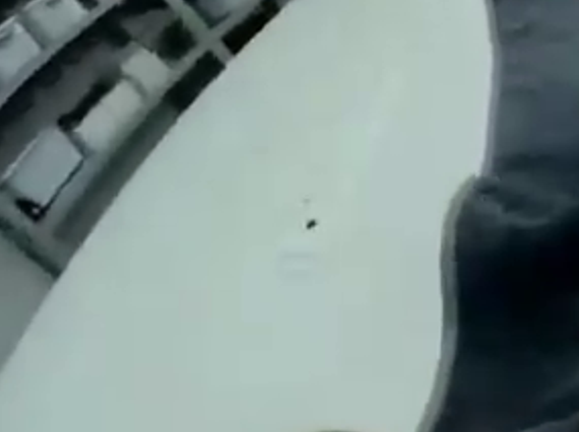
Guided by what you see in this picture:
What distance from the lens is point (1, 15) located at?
6.582 feet

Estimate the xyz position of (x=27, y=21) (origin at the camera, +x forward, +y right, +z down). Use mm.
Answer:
(1642, -1206, -1005)

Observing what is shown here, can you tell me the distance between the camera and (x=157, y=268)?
0.483 m

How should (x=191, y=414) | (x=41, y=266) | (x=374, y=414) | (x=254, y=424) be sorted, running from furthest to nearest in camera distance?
1. (x=41, y=266)
2. (x=191, y=414)
3. (x=254, y=424)
4. (x=374, y=414)

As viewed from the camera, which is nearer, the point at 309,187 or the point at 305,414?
the point at 305,414

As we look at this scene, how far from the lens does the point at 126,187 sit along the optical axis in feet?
2.786

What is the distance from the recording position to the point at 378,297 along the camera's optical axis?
0.259m

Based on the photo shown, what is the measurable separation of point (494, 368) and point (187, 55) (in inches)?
97.42

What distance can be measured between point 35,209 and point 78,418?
1.853 m

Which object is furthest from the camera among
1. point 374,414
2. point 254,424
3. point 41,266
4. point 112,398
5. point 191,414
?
point 41,266

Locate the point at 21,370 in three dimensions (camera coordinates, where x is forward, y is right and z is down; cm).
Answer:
(57.1, -43.9, 23.7)

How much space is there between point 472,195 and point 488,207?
0.020m

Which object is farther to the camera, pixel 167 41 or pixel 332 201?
pixel 167 41

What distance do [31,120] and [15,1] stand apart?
2.802 feet

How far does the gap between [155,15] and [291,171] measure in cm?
296.2

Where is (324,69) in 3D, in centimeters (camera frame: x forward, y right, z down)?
(61.3, 5.3, -21.8)

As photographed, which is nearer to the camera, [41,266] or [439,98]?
[439,98]

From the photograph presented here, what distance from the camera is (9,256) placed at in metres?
1.995

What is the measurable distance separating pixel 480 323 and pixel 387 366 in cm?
5.6

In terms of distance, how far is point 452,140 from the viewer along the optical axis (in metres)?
0.323

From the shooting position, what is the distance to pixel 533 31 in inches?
14.01

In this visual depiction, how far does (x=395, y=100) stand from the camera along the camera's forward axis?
0.422m

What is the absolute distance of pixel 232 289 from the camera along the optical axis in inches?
14.13
